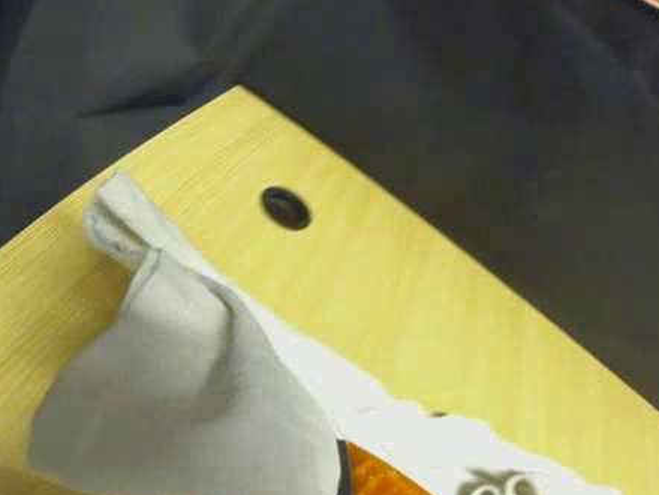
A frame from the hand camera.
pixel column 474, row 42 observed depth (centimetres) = 42.6
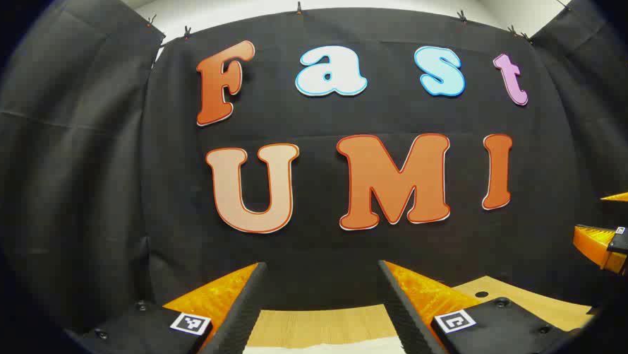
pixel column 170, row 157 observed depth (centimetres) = 71.5
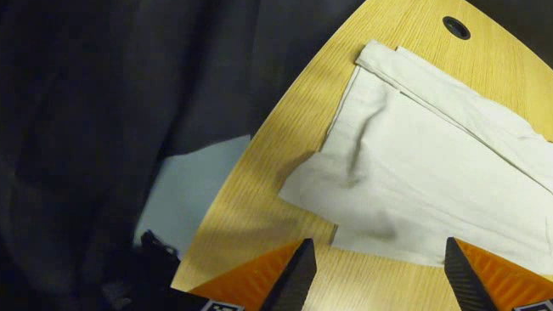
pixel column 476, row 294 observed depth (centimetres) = 7.3
